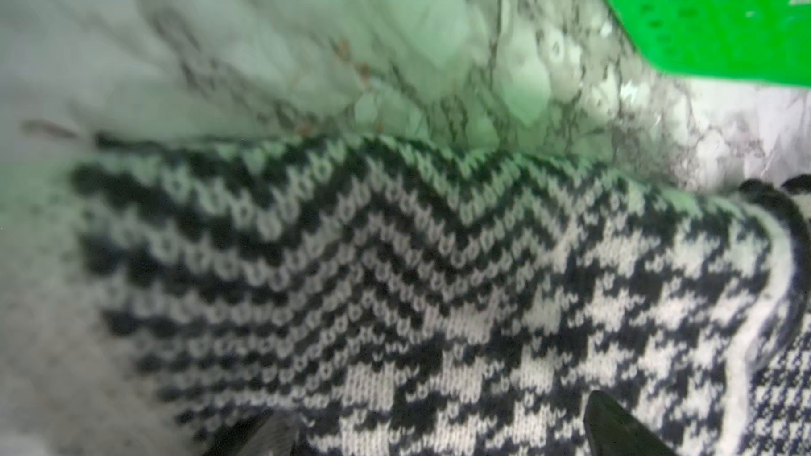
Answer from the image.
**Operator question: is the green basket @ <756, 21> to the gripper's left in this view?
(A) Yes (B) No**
B

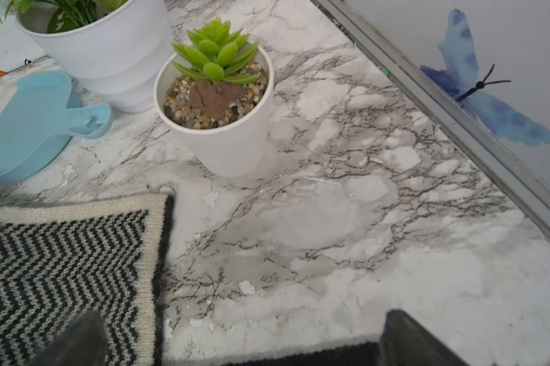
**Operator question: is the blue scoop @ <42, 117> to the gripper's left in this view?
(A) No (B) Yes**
B

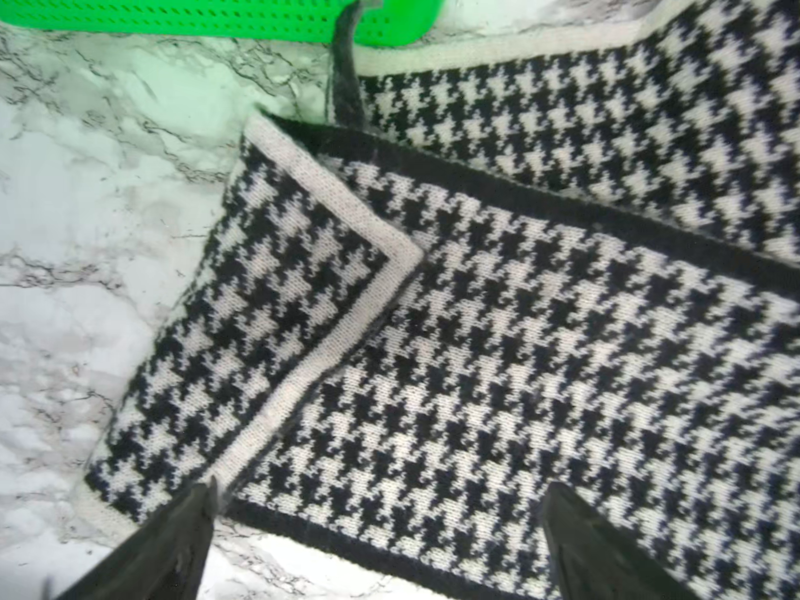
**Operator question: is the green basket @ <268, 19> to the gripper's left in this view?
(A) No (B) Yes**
B

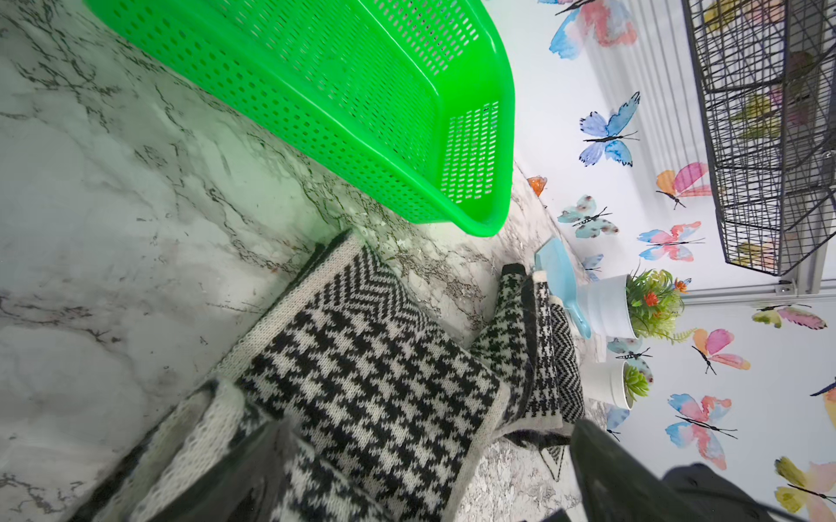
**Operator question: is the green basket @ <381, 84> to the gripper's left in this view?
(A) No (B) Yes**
B

